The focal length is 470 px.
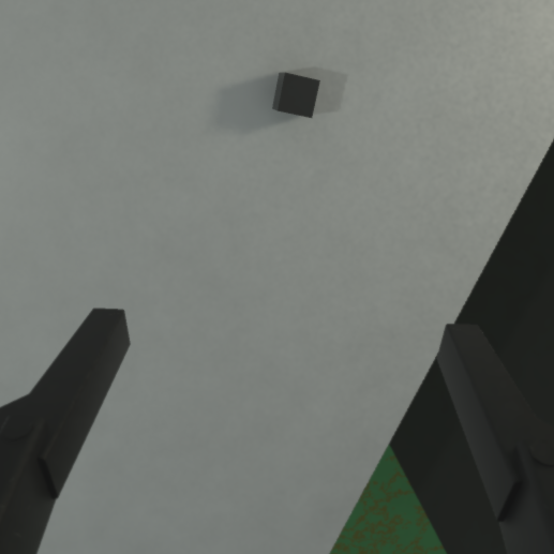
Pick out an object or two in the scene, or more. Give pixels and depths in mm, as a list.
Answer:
- block [296, 94]: 299 mm

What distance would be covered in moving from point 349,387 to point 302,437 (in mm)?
67

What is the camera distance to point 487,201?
1.231ft

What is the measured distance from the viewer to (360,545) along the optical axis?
1456mm

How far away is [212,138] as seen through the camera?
324 mm

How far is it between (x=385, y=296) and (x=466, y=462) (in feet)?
1.699

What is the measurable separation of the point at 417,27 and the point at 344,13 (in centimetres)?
5.2

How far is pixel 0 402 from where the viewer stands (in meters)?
0.376

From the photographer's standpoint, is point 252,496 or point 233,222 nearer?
point 233,222

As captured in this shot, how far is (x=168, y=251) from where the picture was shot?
0.350 meters

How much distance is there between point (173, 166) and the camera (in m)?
0.327

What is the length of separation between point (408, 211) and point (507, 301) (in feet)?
1.649

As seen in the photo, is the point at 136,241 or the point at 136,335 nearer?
the point at 136,241

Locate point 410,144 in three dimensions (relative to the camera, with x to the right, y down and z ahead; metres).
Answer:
(0.099, -0.098, 0.347)

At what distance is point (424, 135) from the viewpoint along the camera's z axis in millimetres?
346

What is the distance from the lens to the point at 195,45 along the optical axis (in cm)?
30.0

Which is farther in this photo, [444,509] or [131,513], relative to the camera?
[444,509]

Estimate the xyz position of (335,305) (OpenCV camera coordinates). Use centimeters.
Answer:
(4.9, 2.4, 39.0)
